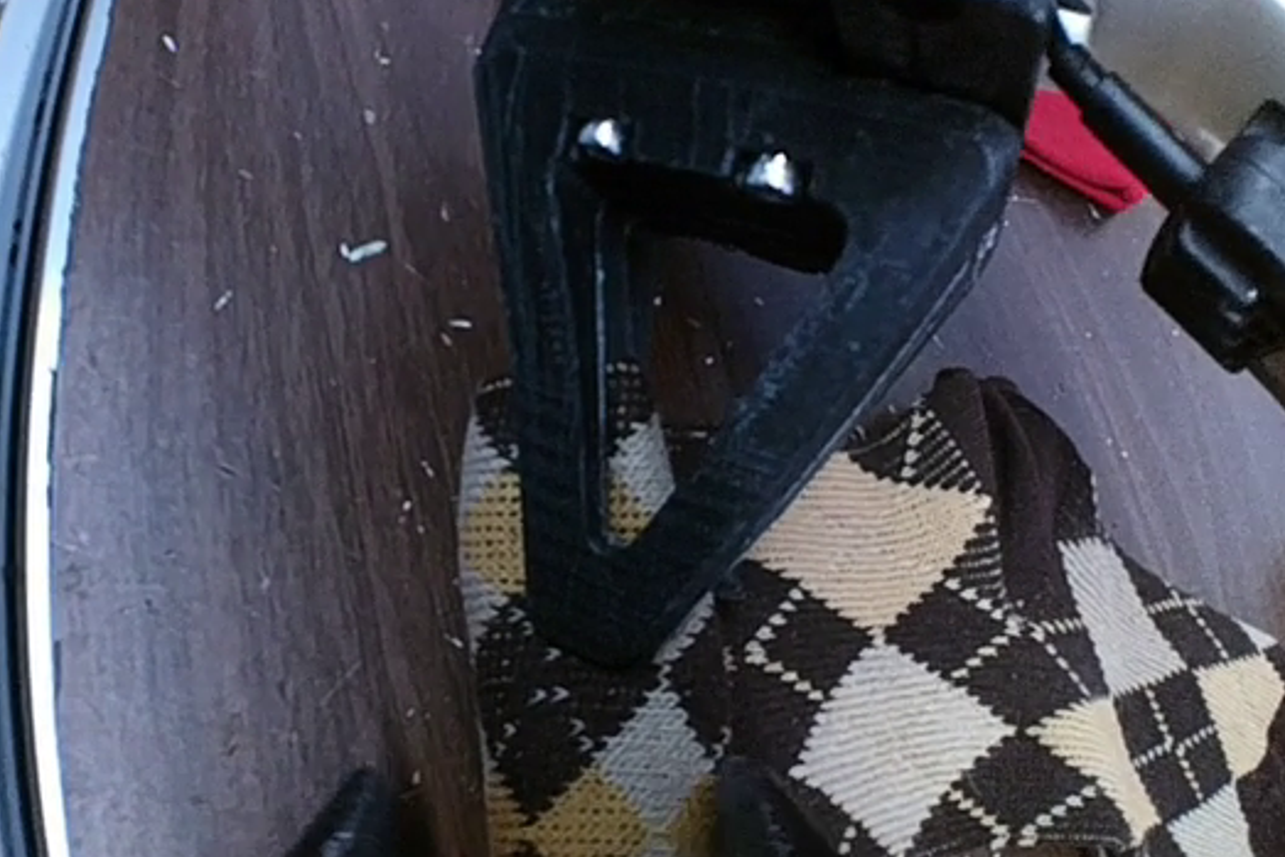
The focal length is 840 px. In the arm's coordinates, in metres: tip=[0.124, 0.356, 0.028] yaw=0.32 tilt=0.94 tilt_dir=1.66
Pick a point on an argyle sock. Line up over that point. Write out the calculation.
Argyle sock: at (934, 649)
Spot straight below the gripper: (557, 808)
Gap right in the picture ≈ 0.070 m
Gap up in the picture ≈ 0.020 m
Picture right, in the arm's axes = (cos(yaw), sin(yaw)) = (cos(0.32), sin(0.32)) = (0.949, 0.315)
Picture up, in the arm's axes = (-sin(yaw), cos(yaw)) = (-0.315, 0.949)
Move = gap right * picture right + gap up * picture up = 0.070 * (0.949, 0.315) + 0.020 * (-0.315, 0.949) = (0.060, 0.041) m
Goal = tip + move = (0.124, 0.356) + (0.060, 0.041) = (0.184, 0.397) m
Distance to move = sqrt(0.060^2 + 0.041^2) = 0.073 m
Already lined up (within 0.02 m)? 0.073 >= 0.02, so no
